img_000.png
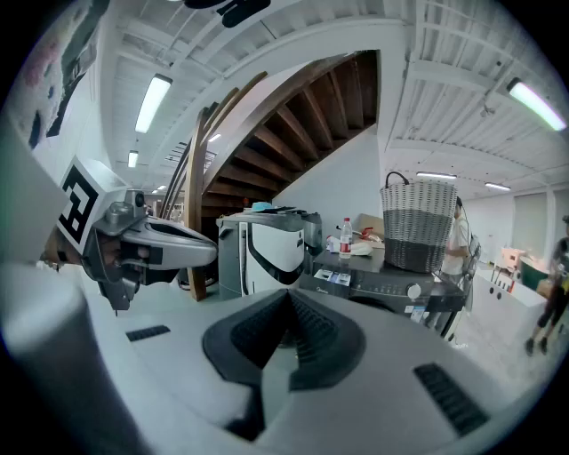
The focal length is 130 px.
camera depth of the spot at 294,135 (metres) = 1.29
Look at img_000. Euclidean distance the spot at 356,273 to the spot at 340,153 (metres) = 1.87
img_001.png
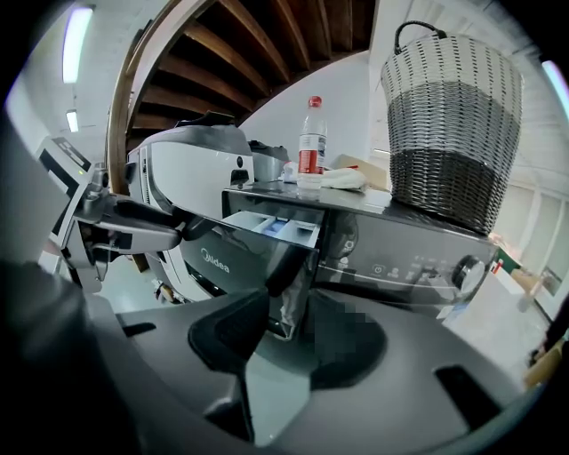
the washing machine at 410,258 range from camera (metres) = 0.15
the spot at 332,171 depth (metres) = 0.42
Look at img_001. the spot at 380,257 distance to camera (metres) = 0.16
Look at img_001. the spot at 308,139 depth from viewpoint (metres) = 0.27
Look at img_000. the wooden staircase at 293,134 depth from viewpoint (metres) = 1.27
